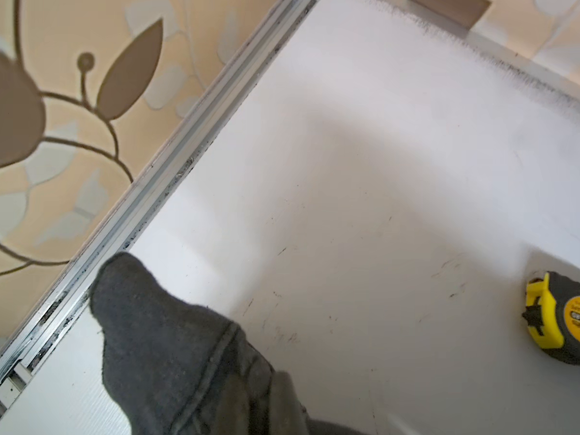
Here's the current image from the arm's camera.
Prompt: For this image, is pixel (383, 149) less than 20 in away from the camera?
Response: yep

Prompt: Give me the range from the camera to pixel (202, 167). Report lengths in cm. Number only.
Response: 38.4

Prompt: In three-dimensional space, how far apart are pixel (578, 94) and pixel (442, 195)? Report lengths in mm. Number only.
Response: 208

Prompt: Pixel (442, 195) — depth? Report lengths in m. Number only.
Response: 0.383

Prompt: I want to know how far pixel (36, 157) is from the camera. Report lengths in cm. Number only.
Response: 27.2

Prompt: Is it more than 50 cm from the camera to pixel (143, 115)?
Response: nope

